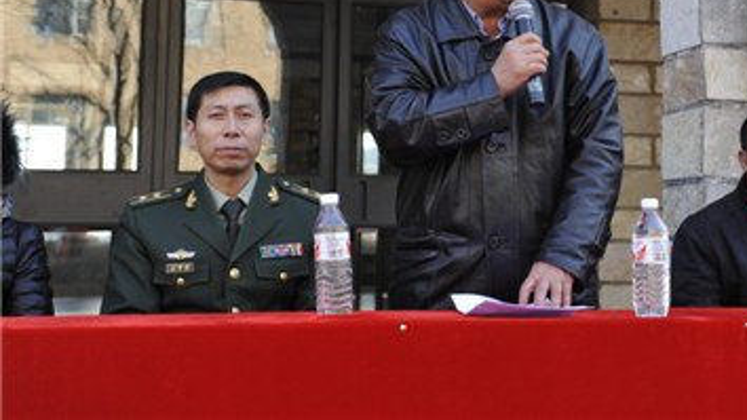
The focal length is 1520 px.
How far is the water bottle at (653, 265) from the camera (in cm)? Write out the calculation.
Opposite edges: (651, 197), (651, 317)
True span ≈ 22.9 cm
Span in the image = 317 − 197 = 120 px
Depth = focal length × true span ÷ span in the image = 1520 × 22.9 ÷ 120 = 290.1 cm
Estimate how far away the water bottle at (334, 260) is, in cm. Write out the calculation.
Opposite edges: (330, 192), (335, 314)
True span ≈ 22.8 cm
Span in the image = √((335 − 330)² + (314 − 192)²) = 122 px
Depth = focal length × true span ÷ span in the image = 1520 × 22.8 ÷ 122 = 284.1 cm
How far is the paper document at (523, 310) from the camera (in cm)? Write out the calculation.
Opposite edges: (451, 297), (592, 309)
True span ≈ 27.9 cm
Span in the image = √((592 − 451)² + (309 − 297)²) = 142 px
Depth = focal length × true span ÷ span in the image = 1520 × 27.9 ÷ 142 = 298.6 cm
